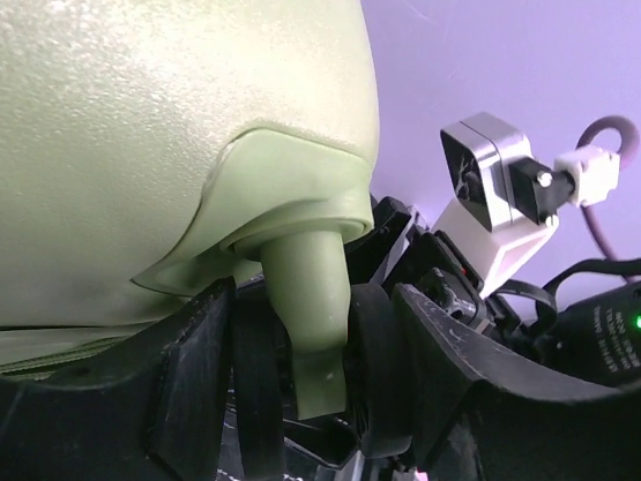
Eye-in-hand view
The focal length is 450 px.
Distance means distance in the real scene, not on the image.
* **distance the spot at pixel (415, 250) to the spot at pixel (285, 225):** 4.7 inches
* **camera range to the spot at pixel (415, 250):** 8.6 inches
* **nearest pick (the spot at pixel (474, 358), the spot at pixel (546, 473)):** the spot at pixel (546, 473)
